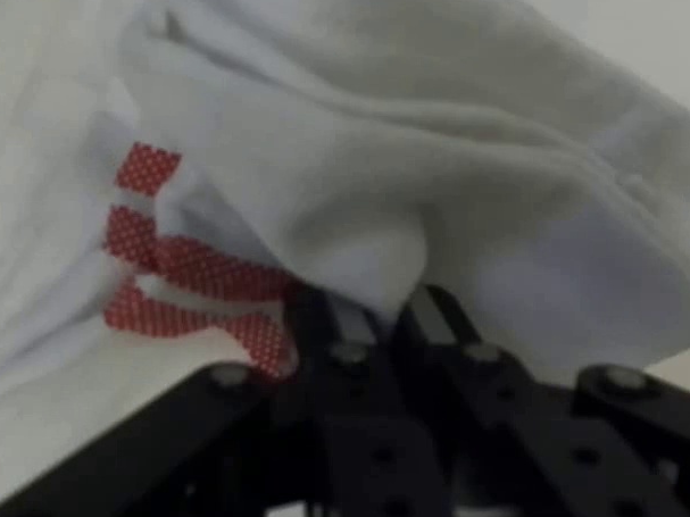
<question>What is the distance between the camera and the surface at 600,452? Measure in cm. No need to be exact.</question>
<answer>11</answer>
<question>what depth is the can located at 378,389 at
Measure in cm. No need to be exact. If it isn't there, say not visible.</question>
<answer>not visible</answer>
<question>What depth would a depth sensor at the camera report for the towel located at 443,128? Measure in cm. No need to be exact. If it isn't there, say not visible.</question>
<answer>16</answer>
